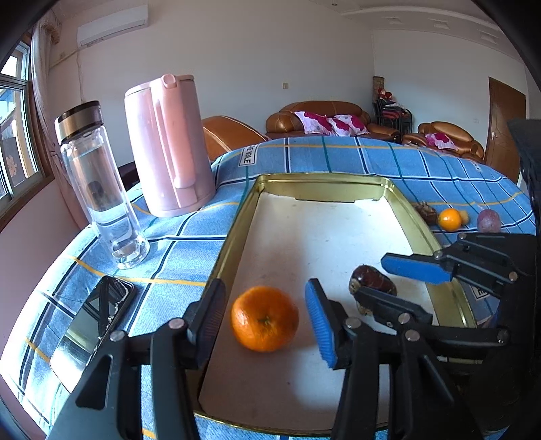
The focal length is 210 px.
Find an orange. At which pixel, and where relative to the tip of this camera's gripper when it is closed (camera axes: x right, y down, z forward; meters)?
(264, 318), offset (0.000, 0.017, -0.014)

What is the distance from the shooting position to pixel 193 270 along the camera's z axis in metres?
0.219

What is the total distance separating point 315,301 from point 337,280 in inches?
3.95

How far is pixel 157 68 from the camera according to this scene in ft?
4.818

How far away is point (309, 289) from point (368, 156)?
36.8 centimetres

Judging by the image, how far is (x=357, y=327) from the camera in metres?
0.073

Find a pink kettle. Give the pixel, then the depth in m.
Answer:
[169,146], 0.223 m

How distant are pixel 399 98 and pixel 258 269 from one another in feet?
15.248

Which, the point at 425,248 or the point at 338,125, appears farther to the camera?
the point at 338,125

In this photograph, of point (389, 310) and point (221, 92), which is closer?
point (389, 310)

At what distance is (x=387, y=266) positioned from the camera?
137 mm

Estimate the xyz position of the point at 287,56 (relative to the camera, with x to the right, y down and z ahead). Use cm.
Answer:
(32.5, -244.4, 210.1)

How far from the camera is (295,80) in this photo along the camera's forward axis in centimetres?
235.7

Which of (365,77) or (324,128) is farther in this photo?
(365,77)

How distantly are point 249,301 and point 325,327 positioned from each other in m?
0.053

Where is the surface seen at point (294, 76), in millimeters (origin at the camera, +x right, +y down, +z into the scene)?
(427, -2207, 2312)

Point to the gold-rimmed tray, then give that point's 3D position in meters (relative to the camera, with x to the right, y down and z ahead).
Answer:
(237, 230), at (-0.027, -0.001, 0.205)

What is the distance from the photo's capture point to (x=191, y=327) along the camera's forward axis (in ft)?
0.241

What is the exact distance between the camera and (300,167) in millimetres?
370

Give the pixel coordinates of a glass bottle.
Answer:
(101, 190)

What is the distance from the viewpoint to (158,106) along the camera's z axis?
0.647 feet

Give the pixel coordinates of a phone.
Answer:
(91, 325)
